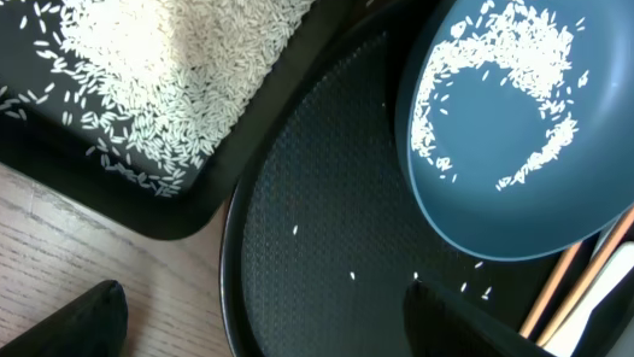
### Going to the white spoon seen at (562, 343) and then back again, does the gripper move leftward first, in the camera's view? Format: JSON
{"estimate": "no"}

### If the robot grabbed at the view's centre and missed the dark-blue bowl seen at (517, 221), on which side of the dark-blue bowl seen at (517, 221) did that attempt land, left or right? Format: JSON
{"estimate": "left"}

